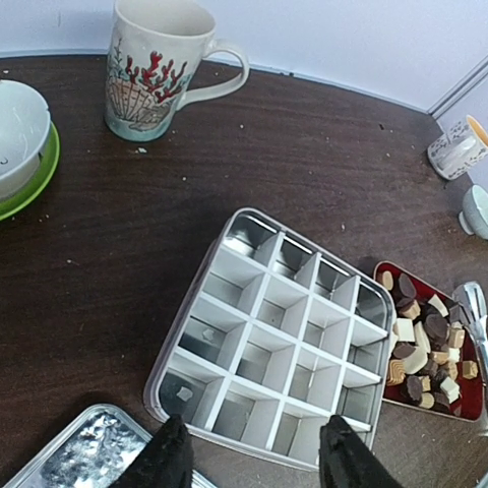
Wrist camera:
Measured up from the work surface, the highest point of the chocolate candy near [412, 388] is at 0.021 m.
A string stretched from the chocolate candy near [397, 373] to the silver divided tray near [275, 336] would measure 0.172 m.
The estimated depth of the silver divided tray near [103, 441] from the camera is 0.211 m.
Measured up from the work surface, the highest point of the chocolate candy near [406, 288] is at 0.020 m.
